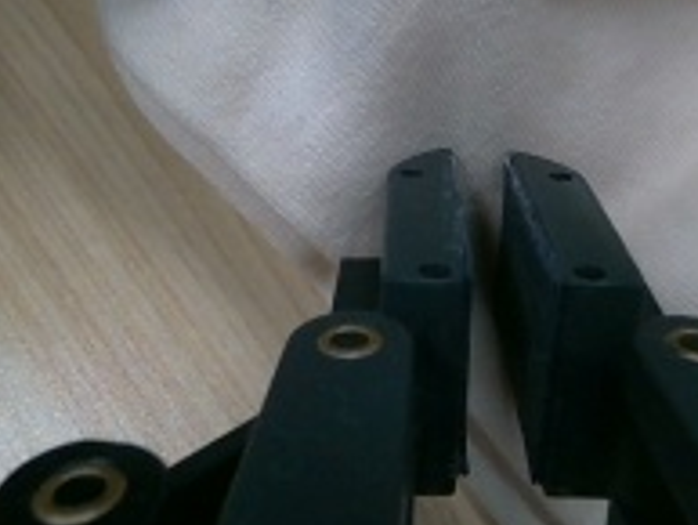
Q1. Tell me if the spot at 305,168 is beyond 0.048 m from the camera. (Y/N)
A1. Y

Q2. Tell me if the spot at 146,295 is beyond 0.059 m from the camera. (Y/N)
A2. Y

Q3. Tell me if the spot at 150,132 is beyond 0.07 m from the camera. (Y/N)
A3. Y

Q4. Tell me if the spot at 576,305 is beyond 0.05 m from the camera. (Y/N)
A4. Y

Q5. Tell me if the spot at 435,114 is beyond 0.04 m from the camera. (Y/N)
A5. Y

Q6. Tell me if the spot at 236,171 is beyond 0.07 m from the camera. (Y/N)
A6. Y

